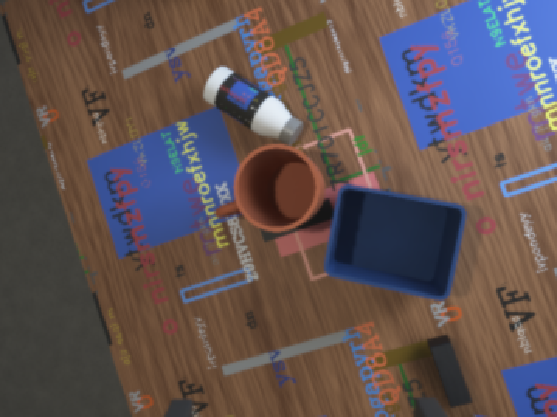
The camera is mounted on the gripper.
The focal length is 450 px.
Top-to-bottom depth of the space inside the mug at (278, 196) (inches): 4.1
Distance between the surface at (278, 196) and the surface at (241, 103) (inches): 4.4
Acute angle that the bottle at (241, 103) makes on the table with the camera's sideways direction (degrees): 33
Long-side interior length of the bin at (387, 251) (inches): 4.3
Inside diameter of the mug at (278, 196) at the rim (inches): 2.8
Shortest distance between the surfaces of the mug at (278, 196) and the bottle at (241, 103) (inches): 0.4
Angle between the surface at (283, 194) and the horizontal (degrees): 0
